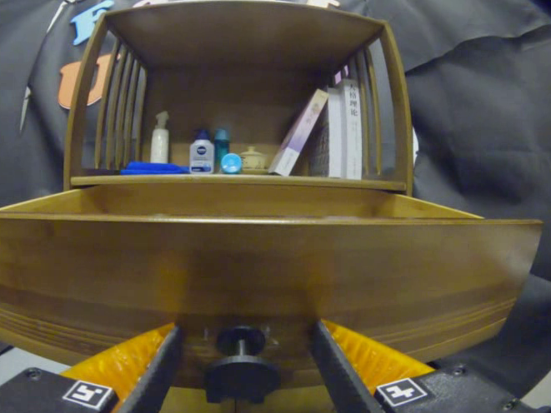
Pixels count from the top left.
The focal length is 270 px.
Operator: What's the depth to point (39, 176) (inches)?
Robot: About 31.7 inches
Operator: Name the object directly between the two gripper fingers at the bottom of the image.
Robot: It is a dark round knob on the front of the drawer.
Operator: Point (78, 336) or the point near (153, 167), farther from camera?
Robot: The point near (153, 167)
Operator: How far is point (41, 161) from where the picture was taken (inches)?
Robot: About 31.6 inches
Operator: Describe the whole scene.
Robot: A robot gripper with orange and black fingers is at the pulled-out drawer of a small brown wooden shelf unit. On the shelf above the drawer are some bottles, a small jar, a blue item and a few books or boxes standing at the right. Dark, wrinkled fabric covers the background, with a few colorful flat shapes lying at the upper left.
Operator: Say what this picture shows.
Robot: A gripper is positioned around the knob of an open wooden drawer, beneath a shelf holding bottles and books.
